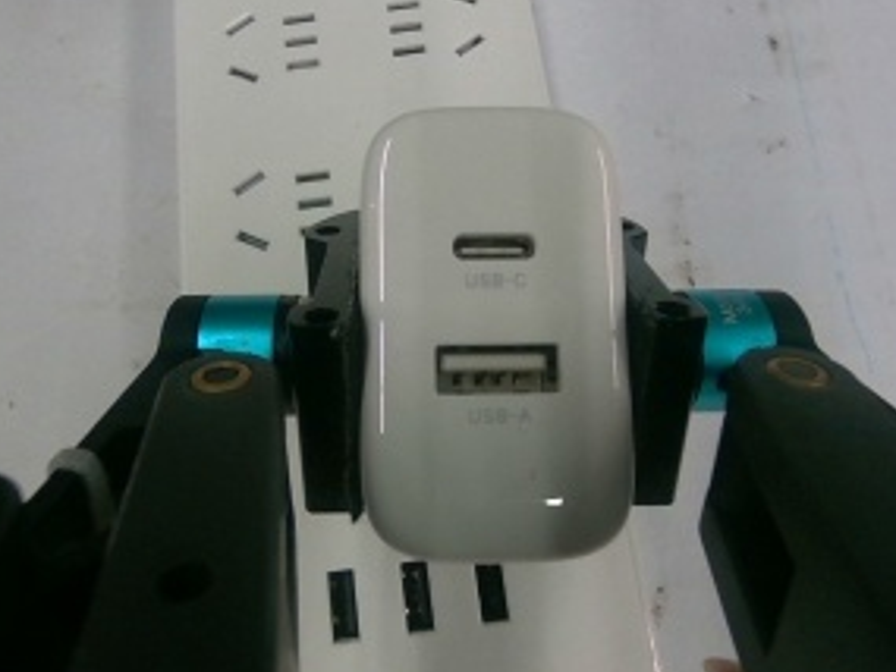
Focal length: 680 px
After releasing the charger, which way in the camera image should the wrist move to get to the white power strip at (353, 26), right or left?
Left.
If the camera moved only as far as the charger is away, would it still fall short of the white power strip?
Yes.
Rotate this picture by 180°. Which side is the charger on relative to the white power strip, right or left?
Left.
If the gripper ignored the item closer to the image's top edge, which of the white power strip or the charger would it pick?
The charger.
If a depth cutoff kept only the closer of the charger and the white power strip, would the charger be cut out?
No.
